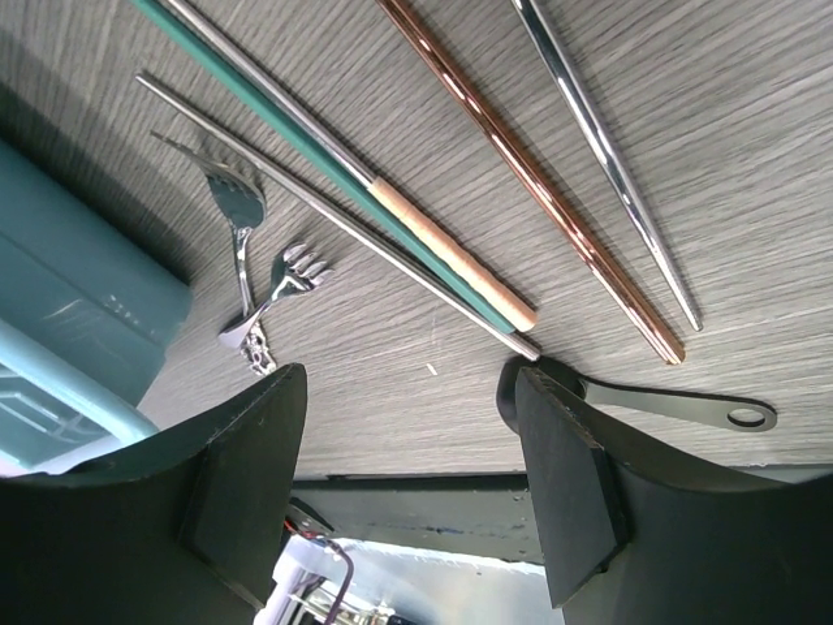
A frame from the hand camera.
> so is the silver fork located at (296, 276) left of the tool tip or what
Yep
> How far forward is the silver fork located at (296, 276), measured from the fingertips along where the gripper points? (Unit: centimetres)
The remaining forward travel before the fingers are even with the silver fork located at (296, 276) is 8.3 centimetres.
